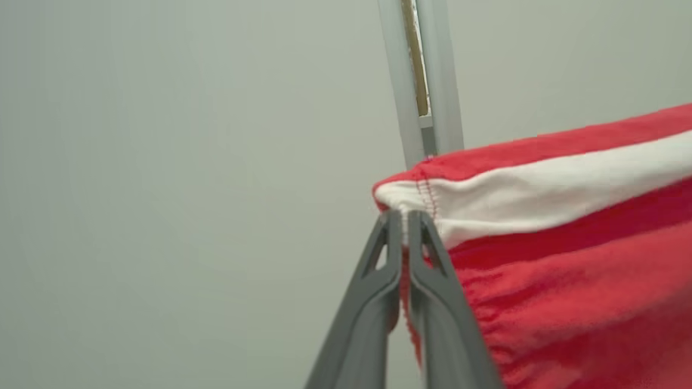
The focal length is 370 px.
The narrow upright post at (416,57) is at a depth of 491 mm.
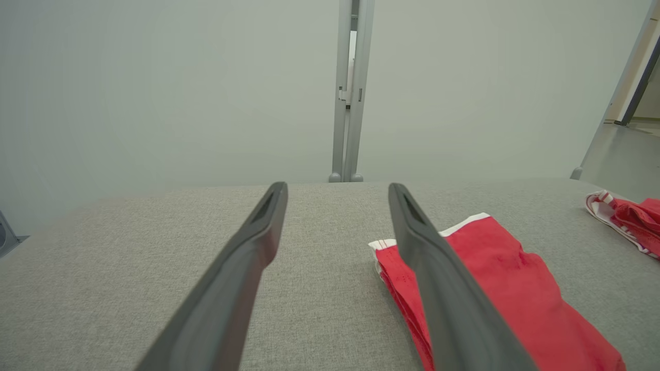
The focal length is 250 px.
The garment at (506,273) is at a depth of 238 mm.
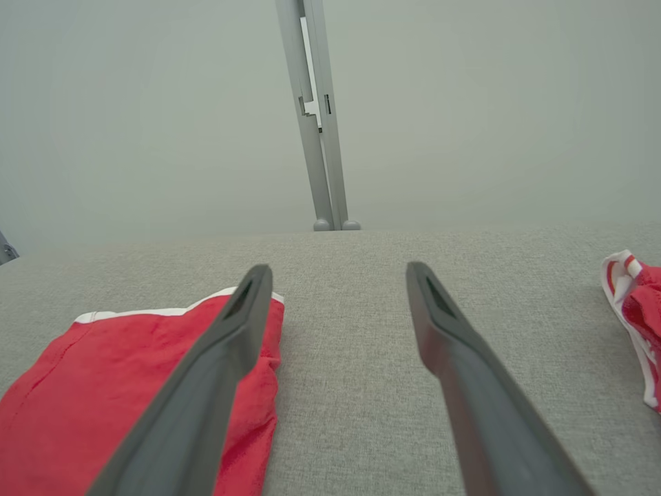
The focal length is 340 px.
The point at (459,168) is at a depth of 666 mm.
